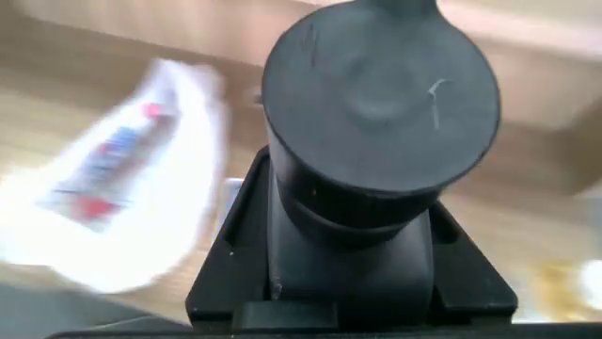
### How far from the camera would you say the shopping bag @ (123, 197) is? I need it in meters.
Roughly 0.442 m

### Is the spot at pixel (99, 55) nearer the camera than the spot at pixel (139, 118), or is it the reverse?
The spot at pixel (139, 118)

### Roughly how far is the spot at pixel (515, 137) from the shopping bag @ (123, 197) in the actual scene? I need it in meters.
Roughly 0.685 m

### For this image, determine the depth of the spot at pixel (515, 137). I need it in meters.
Roughly 0.578 m

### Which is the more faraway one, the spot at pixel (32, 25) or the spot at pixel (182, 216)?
The spot at pixel (32, 25)

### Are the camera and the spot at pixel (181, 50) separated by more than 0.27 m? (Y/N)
Y

